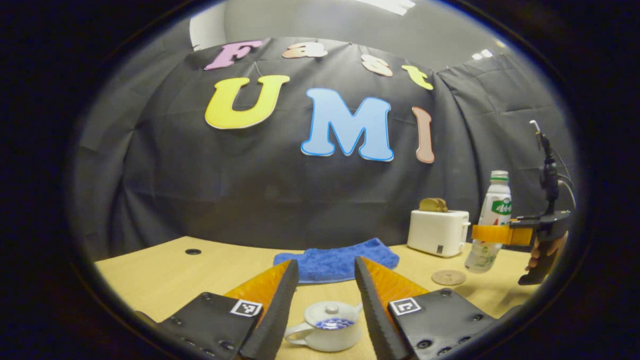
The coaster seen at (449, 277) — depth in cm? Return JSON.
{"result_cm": 27.1}
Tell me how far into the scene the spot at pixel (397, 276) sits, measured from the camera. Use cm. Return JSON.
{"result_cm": 9.2}
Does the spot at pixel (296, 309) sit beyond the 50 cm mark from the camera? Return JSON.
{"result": false}
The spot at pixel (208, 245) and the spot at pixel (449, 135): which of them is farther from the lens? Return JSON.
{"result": "spot at pixel (449, 135)"}
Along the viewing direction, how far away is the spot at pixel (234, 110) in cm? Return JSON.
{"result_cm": 58.7}
